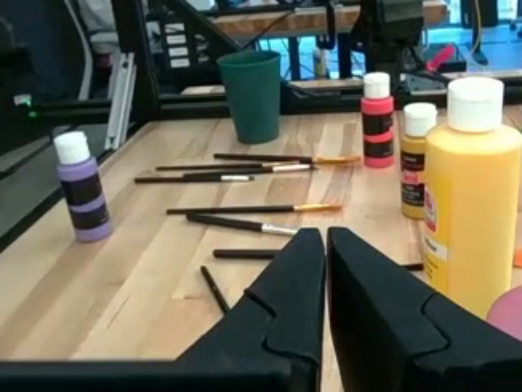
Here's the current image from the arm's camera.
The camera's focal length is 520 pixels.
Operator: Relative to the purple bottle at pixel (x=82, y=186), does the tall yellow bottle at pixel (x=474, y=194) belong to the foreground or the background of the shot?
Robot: the foreground
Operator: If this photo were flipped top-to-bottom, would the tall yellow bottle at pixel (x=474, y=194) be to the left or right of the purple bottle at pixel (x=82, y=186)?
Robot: right
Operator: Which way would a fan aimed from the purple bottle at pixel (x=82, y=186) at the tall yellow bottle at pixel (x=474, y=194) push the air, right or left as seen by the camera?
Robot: right
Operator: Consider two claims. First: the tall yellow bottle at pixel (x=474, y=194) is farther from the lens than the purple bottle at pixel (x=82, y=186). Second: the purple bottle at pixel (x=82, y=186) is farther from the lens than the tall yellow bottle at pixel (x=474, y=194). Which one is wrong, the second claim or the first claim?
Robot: the first claim
